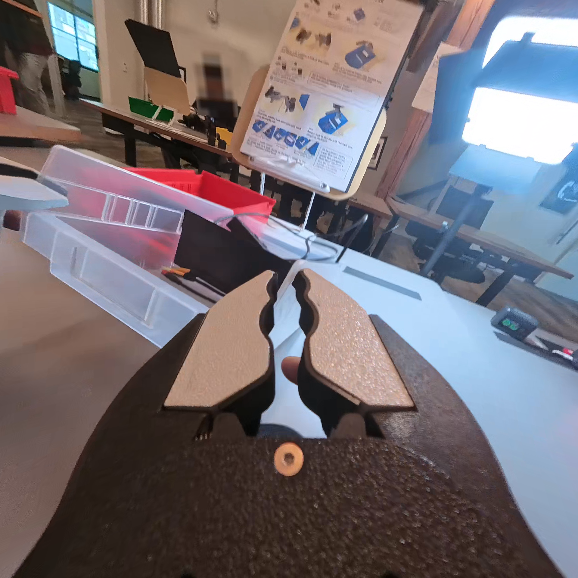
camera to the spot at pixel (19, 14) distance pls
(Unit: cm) Somewhere near 215cm.
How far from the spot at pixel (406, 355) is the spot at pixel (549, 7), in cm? Looks like 426cm.
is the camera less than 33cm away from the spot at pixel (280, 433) yes
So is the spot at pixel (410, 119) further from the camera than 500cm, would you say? no
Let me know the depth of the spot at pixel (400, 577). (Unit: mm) Roughly 36mm from the viewpoint.
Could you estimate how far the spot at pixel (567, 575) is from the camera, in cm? The depth is 21cm.
